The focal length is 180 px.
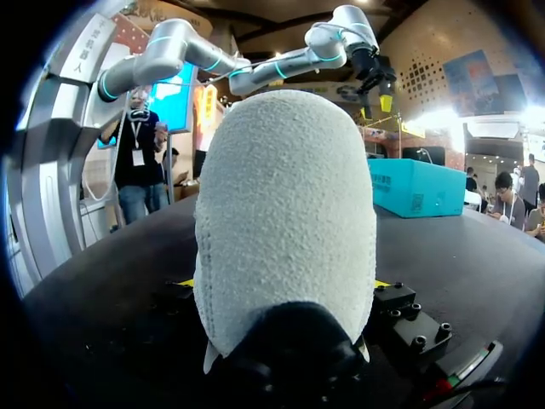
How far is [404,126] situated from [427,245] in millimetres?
6190

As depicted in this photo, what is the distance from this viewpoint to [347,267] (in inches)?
2.05

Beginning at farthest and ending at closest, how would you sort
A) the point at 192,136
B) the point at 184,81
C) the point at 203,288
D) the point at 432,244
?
the point at 192,136 → the point at 184,81 → the point at 432,244 → the point at 203,288

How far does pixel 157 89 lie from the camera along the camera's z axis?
3.283ft

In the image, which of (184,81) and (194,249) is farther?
(184,81)

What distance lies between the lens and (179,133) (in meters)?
1.23

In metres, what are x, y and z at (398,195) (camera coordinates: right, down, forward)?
(0.284, -0.035, 0.385)

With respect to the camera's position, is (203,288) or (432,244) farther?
(432,244)

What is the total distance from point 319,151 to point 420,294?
17.3cm

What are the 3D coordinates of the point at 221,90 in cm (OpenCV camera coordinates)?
(-207.3, -391.8, 470.3)

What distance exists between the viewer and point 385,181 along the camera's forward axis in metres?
0.44

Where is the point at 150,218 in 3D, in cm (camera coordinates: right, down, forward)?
(-32.5, 2.2, 34.5)

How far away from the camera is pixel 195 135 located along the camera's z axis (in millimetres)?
3835

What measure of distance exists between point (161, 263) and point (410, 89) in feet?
22.75

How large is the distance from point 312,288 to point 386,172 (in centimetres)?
48.8

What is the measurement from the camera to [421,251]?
20.2cm

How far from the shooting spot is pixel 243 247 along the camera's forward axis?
49 millimetres

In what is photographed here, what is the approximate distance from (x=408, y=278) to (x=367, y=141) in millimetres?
6676

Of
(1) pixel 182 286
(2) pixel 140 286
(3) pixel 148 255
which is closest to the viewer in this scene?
(1) pixel 182 286

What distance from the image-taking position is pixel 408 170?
1.115 ft

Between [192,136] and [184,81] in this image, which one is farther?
[192,136]

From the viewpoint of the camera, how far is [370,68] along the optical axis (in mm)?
285

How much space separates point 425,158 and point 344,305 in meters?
6.39
